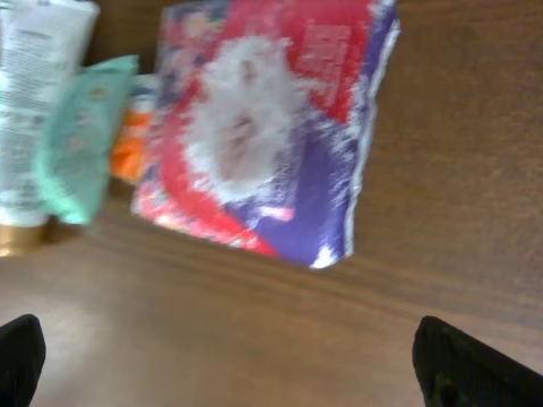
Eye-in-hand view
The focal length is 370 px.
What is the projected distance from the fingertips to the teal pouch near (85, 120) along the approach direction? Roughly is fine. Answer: 18 centimetres.
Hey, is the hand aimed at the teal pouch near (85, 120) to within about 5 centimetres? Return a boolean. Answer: False
